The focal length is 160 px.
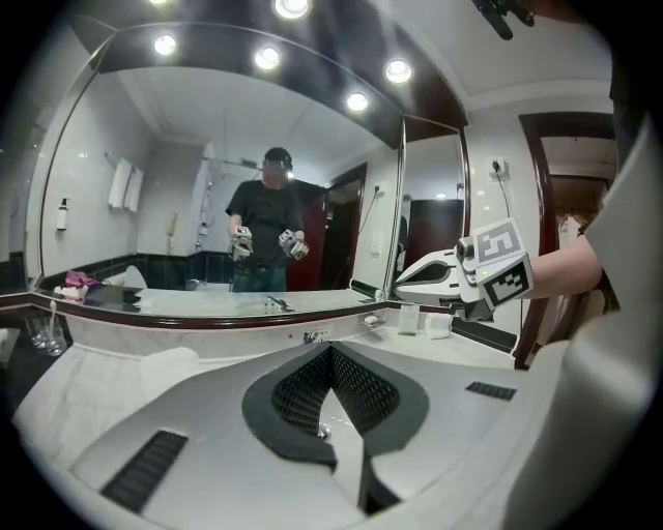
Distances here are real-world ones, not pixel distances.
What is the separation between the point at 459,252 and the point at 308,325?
45.5 centimetres

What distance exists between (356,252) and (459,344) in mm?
997

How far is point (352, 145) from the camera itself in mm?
1429

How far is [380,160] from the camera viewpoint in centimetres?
113.1

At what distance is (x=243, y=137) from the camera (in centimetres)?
126.3

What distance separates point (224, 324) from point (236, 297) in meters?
0.529

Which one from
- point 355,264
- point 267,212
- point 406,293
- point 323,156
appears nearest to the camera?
point 406,293

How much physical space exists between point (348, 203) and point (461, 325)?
140.9cm

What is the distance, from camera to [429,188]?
83.6 cm

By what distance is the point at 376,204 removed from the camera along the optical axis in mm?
1165

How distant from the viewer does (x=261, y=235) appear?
38.24 inches

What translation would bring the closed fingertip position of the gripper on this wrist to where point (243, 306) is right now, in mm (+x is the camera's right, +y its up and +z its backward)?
(-435, -168, -609)

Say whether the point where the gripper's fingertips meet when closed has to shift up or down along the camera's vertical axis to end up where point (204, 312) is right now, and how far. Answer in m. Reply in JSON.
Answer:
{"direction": "down", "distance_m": 0.165}

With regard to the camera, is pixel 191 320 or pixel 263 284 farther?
pixel 263 284

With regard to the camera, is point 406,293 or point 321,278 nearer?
point 406,293

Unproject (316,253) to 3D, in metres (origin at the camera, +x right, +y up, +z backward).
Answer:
(-0.153, 0.134, -2.003)

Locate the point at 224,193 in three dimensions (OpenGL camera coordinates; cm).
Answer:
(-137.9, 93.6, -174.1)

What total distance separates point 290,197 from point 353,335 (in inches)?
37.93

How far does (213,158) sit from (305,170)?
1.090 m

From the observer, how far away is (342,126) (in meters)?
1.206

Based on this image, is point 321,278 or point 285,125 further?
point 321,278

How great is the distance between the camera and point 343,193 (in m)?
1.632

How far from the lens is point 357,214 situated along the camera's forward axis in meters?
1.358

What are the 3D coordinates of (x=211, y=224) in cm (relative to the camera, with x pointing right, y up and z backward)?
(-153.3, 51.9, -174.3)

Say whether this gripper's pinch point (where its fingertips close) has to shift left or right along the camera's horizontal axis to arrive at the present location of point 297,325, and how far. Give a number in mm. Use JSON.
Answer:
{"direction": "left", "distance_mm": 104}

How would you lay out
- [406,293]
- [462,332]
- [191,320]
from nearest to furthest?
[406,293]
[191,320]
[462,332]

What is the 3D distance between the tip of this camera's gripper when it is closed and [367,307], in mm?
558
